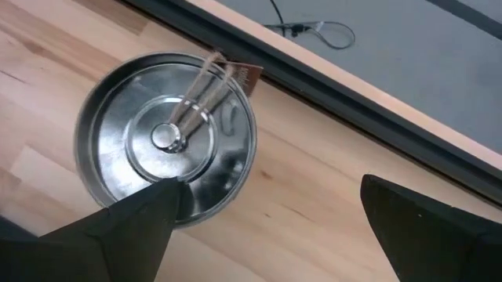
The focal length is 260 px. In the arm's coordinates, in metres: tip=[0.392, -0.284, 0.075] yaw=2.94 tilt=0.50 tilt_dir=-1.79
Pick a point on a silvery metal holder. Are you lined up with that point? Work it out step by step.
Silvery metal holder: at (167, 141)
Spot straight below the gripper: (261, 182)
Error right in the picture: about -0.045 m
Error up in the picture: about 0.018 m
Picture right, in the arm's axes = (cos(yaw), sin(yaw)) = (cos(2.94), sin(2.94)) = (-0.980, 0.200)
Picture up, in the arm's axes = (-sin(yaw), cos(yaw)) = (-0.200, -0.980)
Move = error right * picture right + error up * picture up = -0.045 * (-0.980, 0.200) + 0.018 * (-0.200, -0.980) = (0.041, -0.027) m
Target = tip + move = (0.392, -0.284) + (0.041, -0.027) = (0.433, -0.311) m
Length of the move = sqrt(0.041^2 + (-0.027)^2) = 0.049 m
Lined up (within 0.02 m)? 0.049 >= 0.02, so no
